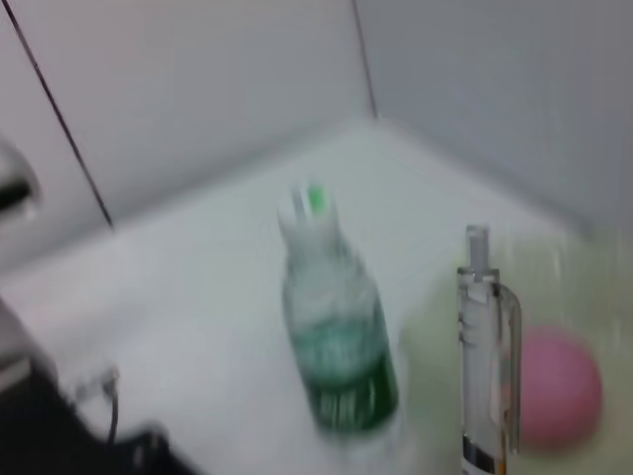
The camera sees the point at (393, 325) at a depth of 52 cm.
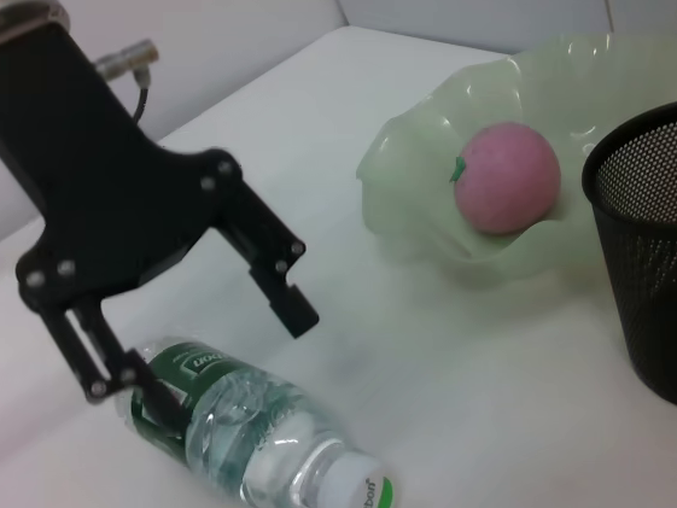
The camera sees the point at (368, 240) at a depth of 50 cm.
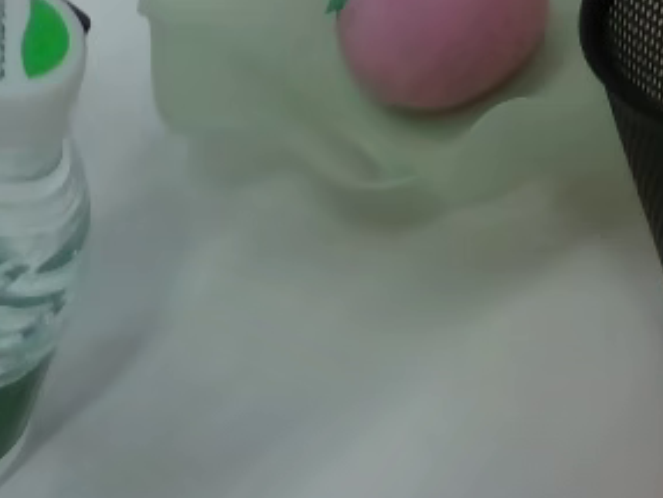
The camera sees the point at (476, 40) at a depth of 40 cm.
